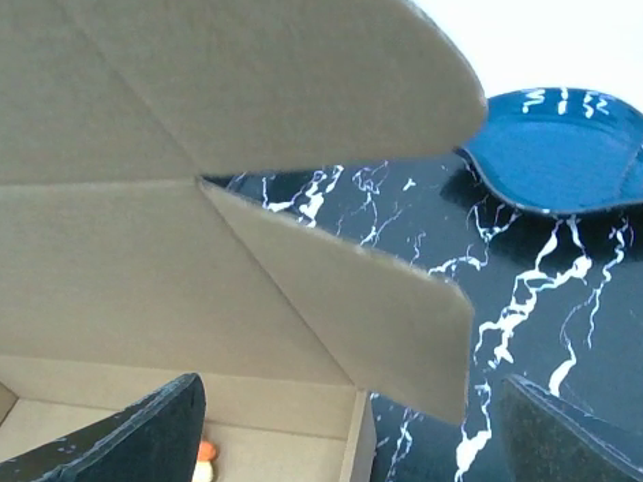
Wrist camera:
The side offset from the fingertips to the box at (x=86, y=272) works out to 8 cm left.
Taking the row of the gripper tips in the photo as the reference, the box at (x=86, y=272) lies above it.
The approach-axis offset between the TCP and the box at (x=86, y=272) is 4 cm.
